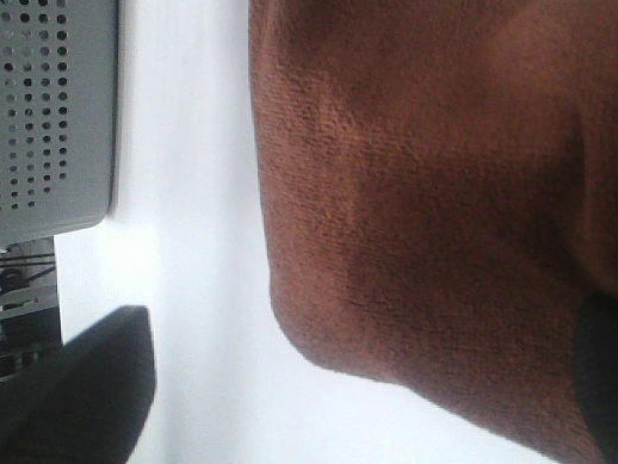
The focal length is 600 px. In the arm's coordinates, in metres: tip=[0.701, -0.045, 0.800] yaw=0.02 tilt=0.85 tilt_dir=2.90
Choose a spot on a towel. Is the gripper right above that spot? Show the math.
Towel: pixel (457, 162)
Spot straight below the gripper: (442, 312)
Offset right in the picture ≈ 0.000 m
Offset up in the picture ≈ 0.034 m
Picture right, in the arm's axes = (cos(yaw), sin(yaw)) = (cos(0.02), sin(0.02)) = (1.000, 0.020)
Picture up, in the arm's axes = (-sin(yaw), cos(yaw)) = (-0.020, 1.000)
Move = offset right * picture right + offset up * picture up = 0.000 * (1.000, 0.020) + 0.034 * (-0.020, 1.000) = (-0.001, 0.034) m
Goal = tip + move = (0.701, -0.045) + (-0.001, 0.034) = (0.700, -0.011) m
Distance to move = sqrt((-0.001)^2 + 0.034^2) = 0.034 m
Lined up (within 0.02 m)? 0.034 >= 0.02, so no
